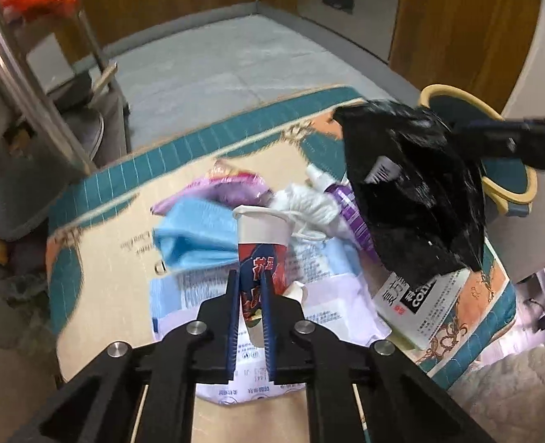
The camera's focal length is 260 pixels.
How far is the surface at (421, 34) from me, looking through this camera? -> 18.9 inches.
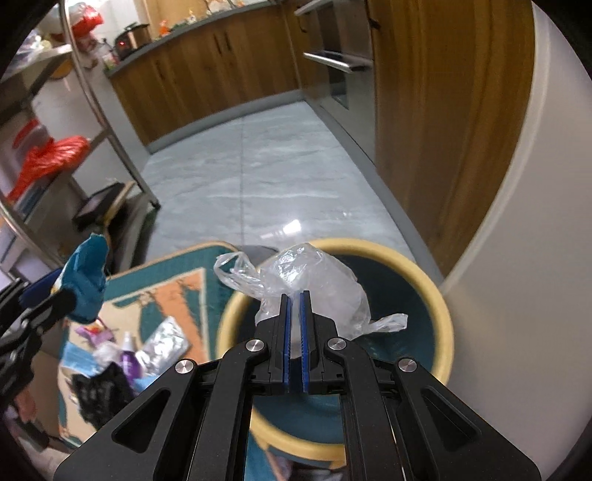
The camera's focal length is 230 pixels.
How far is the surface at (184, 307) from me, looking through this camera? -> 12.0 inches.
